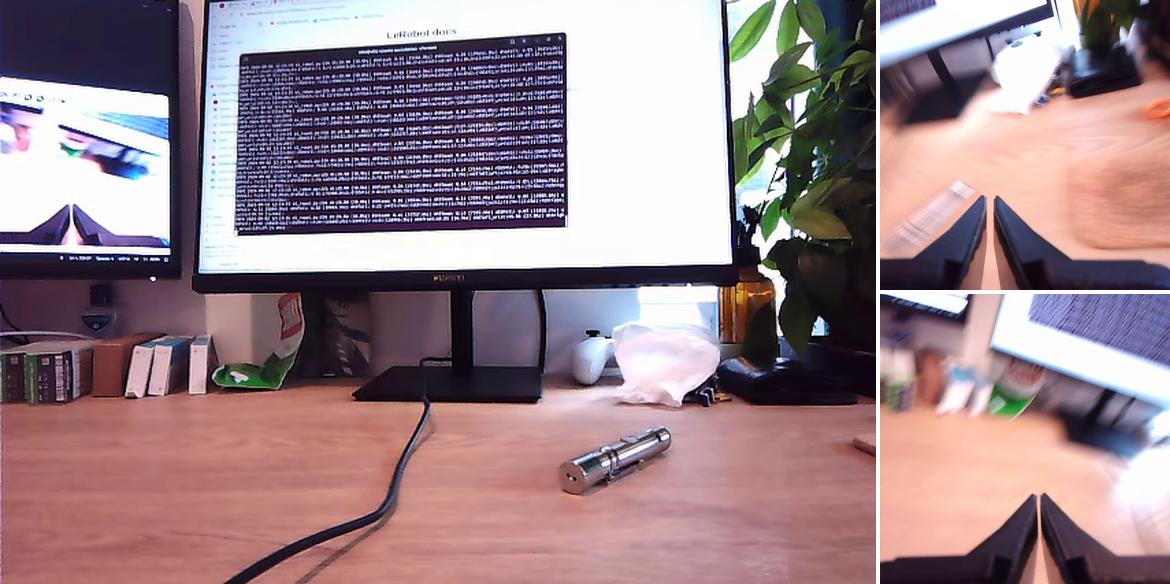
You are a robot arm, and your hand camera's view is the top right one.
> How much does the laser pointer at pixel 932,218 measure along its longest side?
A: 21.5 cm
B: 11.7 cm
B
